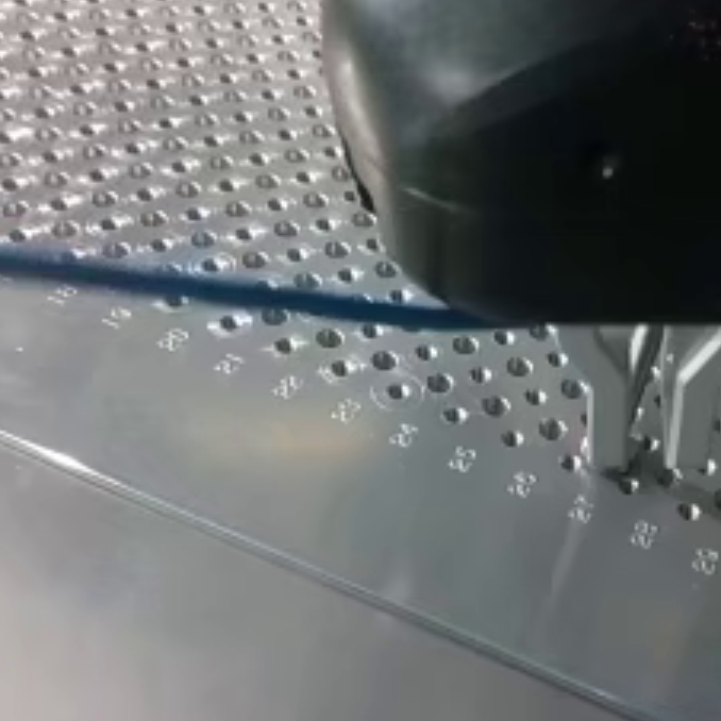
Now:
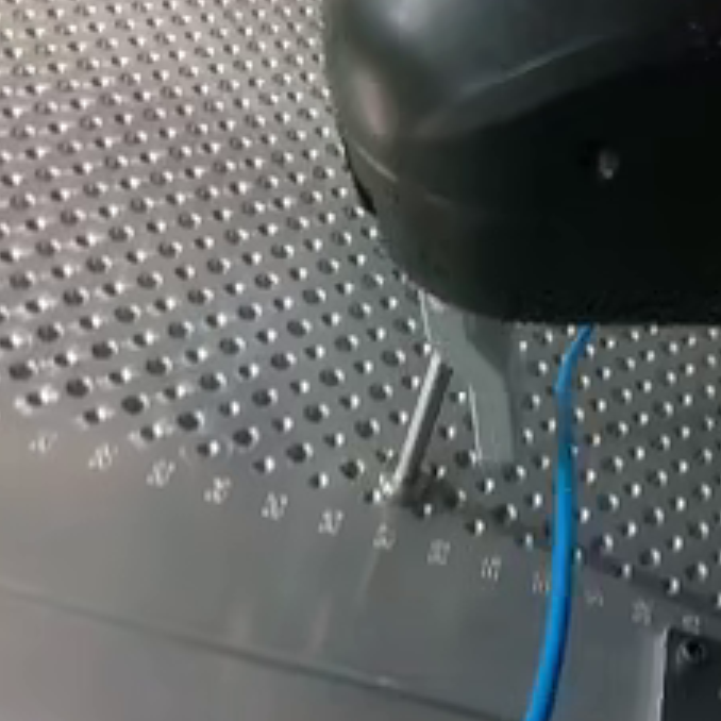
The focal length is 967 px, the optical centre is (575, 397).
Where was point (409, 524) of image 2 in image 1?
[612, 499]
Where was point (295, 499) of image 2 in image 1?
[484, 455]
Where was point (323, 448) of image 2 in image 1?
[523, 403]
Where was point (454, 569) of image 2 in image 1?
[661, 555]
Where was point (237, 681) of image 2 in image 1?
[395, 647]
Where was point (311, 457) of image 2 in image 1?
[508, 412]
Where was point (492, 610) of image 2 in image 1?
[706, 611]
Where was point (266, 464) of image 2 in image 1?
[458, 414]
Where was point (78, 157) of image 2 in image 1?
[310, 101]
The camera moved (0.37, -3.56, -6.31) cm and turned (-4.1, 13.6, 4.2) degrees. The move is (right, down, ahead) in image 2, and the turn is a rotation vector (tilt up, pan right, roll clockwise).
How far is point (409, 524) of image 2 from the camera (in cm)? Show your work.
In image 1: (612, 499)
Lens distortion: small
Corrected for the turn = (612, 499) rotated by (4.1, -13.6, -4.2) degrees = (385, 436)
Disparity in y = 436 - 524 = -88 px
Pixels from centre = 436 - 397 = 39 px
Depth = (focal length * move down - pixels from centre * move ahead) / disparity = (967 * (-3.56) - 39 * (-6.31)) / (-88) = (-3442.52 - (-246.09)) / (-88) = -3196.43 / (-88) = 36.3 cm
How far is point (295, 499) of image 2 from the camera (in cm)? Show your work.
In image 1: (484, 455)
Lens distortion: small
Corrected for the turn = (484, 455) rotated by (4.1, -13.6, -4.2) degrees = (245, 402)
Disparity in y = 402 - 499 = -97 px
Pixels from centre = 402 - 397 = 5 px
Depth = (focal length * move down - pixels from centre * move ahead) / disparity = (967 * (-3.56) - 5 * (-6.31)) / (-97) = (-3442.52 - (-31.55)) / (-97) = -3410.97 / (-97) = 35.2 cm
